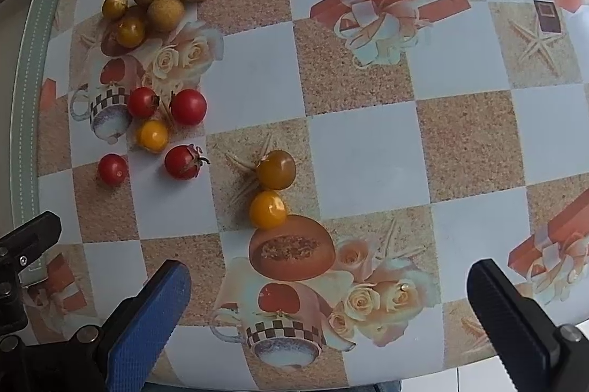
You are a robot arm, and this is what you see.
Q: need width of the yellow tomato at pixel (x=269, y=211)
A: around 22 millimeters
